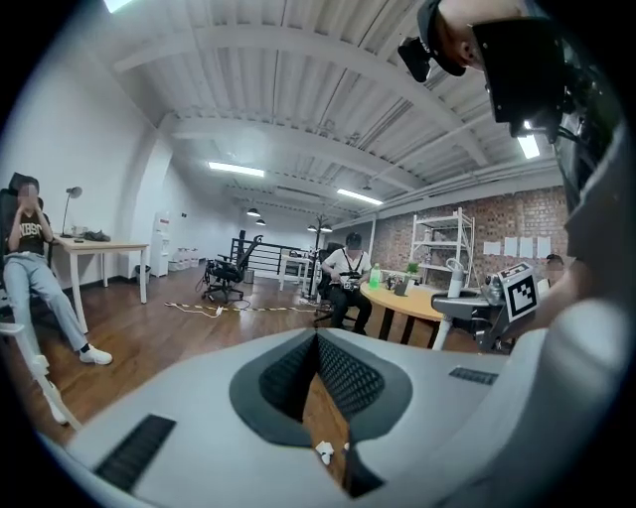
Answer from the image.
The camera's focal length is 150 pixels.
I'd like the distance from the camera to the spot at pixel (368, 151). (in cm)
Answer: 264.9 cm.
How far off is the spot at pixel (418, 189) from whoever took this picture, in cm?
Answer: 308.3 cm.
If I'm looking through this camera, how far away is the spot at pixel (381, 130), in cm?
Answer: 201.0 cm.
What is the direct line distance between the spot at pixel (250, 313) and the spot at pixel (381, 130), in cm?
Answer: 358.3 cm.
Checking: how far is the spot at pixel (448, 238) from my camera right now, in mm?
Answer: 2673 mm.
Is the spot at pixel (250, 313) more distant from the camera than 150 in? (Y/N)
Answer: N.
